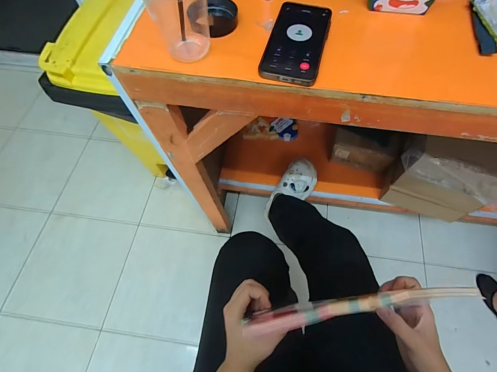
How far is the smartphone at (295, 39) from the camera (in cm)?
39.7
